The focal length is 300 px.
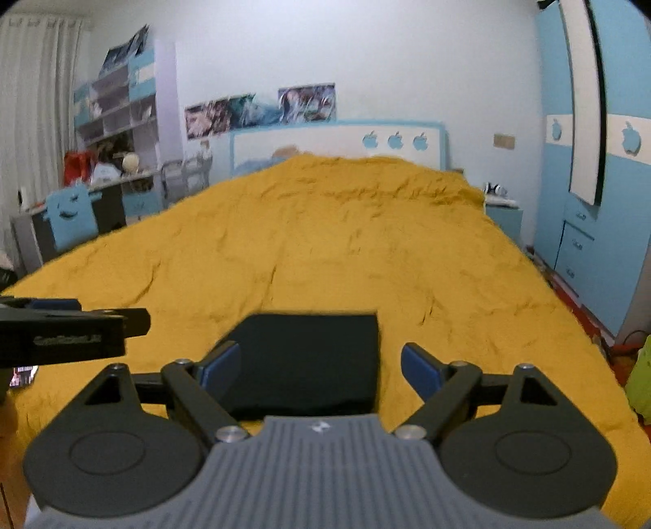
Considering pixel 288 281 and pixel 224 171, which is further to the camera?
pixel 224 171

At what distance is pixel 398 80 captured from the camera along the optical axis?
171.1cm

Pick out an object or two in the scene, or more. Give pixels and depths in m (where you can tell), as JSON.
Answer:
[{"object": "white headboard", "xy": [338, 143], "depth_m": 1.940}, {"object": "blue wardrobe", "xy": [598, 163]}]

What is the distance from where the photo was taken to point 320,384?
0.339m

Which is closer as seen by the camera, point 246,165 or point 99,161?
point 246,165

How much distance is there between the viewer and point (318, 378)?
1.148 ft

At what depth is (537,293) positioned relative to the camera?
0.543 meters

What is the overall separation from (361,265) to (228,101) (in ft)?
6.480

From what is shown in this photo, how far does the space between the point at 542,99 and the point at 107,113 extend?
3.499m

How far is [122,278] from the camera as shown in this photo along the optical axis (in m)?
0.712

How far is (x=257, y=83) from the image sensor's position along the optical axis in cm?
188.6

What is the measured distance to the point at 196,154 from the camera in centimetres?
219.5

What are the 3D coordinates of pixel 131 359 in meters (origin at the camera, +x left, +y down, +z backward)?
(0.305, 0.138, -0.406)

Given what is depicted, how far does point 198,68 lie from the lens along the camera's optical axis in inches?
73.68

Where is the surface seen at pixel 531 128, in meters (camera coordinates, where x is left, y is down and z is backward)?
(-1.522, -1.050, -1.612)

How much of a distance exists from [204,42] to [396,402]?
266.8 centimetres

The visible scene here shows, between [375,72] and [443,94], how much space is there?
0.488 m

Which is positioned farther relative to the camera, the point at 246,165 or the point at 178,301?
the point at 246,165
